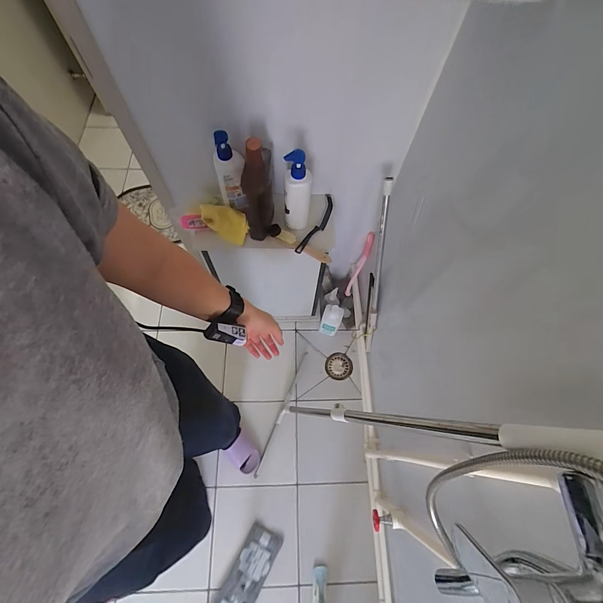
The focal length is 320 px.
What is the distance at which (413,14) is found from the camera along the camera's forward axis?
36.5cm

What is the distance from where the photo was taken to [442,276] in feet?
3.805

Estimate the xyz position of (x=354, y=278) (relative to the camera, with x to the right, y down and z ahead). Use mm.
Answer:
(217, -93, 1324)

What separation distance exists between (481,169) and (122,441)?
955mm

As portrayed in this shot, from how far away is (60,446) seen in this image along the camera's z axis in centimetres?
19.3

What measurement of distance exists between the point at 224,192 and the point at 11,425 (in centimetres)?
79.0

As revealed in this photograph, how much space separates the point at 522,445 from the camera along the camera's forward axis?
32.8 cm

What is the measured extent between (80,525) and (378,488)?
1030mm

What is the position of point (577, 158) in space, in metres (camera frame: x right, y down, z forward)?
(0.647, -0.335, 0.761)

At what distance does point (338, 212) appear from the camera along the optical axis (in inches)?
42.45

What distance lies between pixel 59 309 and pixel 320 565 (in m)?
1.294

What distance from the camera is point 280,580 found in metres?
1.106

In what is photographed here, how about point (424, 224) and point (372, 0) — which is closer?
point (372, 0)

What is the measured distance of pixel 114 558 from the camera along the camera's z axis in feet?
1.064

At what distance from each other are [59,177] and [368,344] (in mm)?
1087

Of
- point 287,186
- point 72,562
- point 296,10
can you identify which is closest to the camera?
point 72,562

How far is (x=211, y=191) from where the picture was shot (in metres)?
0.890

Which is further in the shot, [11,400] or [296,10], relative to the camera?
[296,10]

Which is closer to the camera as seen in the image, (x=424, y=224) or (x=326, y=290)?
(x=424, y=224)

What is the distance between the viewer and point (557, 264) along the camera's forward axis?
0.974 metres

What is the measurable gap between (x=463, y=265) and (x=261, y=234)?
700 millimetres

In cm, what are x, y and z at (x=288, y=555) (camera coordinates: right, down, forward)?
(-4.4, 88.7, 113.1)

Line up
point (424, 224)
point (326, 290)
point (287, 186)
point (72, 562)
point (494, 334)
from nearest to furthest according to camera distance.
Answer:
point (72, 562), point (287, 186), point (424, 224), point (494, 334), point (326, 290)
